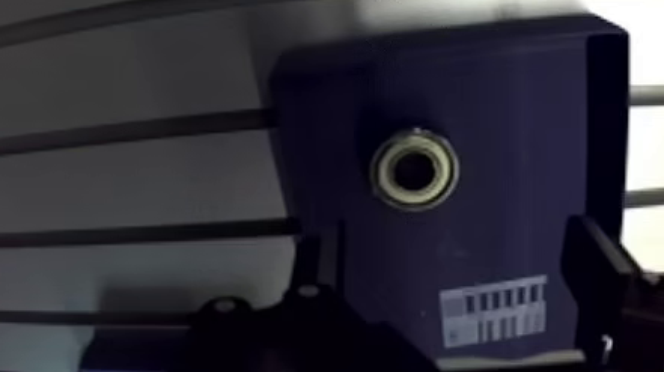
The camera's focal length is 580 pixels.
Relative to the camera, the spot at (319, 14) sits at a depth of 20.7 cm.
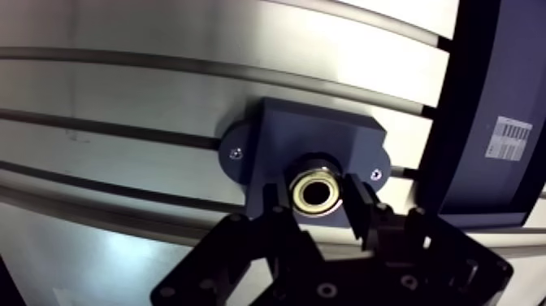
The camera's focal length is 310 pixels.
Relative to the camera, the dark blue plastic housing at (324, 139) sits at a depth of 17.7 cm.
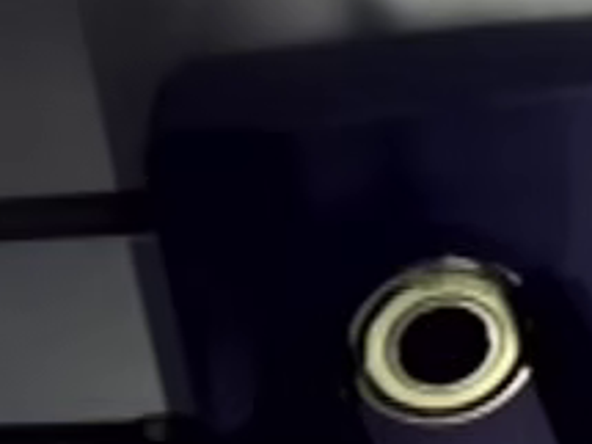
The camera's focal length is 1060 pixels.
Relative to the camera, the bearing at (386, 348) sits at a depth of 17.7 cm.
